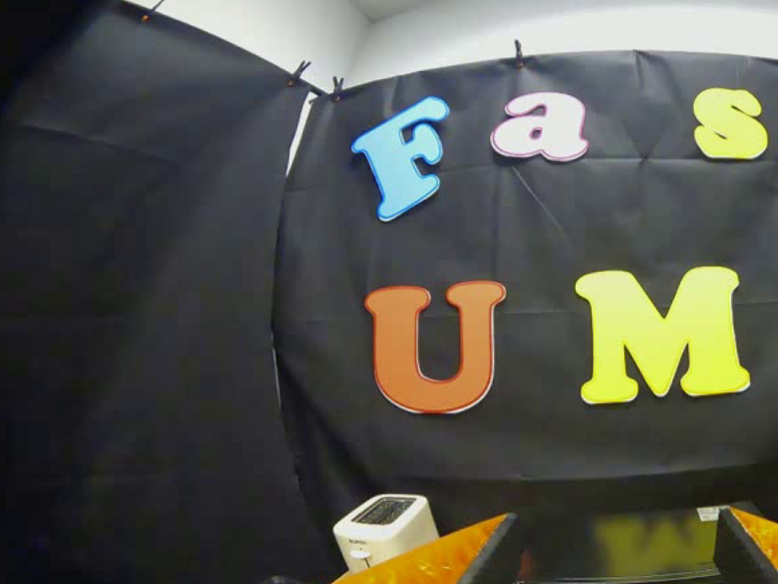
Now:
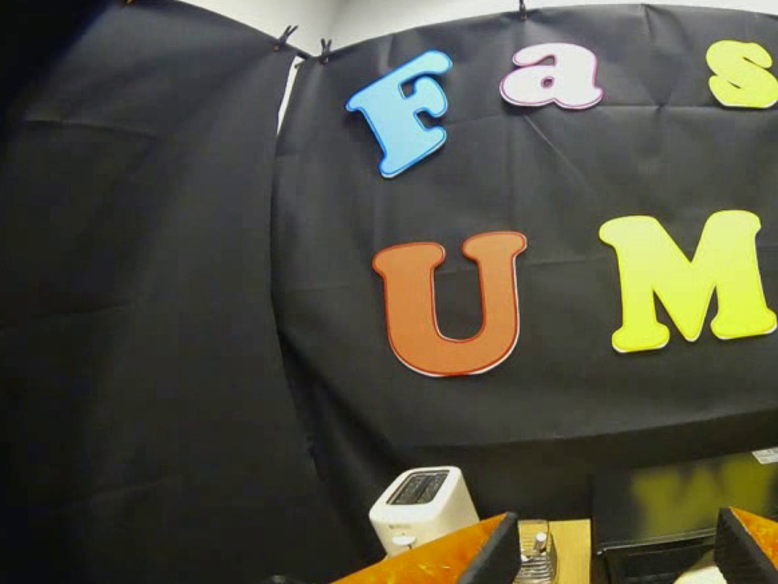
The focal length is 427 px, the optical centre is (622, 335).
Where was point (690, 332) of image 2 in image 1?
[659, 388]
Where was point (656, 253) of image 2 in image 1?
[630, 309]
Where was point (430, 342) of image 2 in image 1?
[411, 380]
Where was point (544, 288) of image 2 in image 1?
[519, 337]
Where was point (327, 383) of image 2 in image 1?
[317, 409]
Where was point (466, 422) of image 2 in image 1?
[441, 457]
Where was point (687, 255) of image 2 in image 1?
[661, 311]
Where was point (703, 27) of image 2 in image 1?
[693, 74]
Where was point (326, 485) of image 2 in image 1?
[308, 502]
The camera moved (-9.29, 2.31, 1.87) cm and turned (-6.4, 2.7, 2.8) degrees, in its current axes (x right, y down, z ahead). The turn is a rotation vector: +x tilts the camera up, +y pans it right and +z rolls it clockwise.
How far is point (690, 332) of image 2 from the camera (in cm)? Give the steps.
Match in image 1: (659, 388)
Lens distortion: too large to triangulate
Depth by eye ~ 79.6 cm
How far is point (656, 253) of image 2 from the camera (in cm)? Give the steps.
Match in image 1: (630, 309)
Lens distortion: too large to triangulate
Depth by eye ~ 78.3 cm
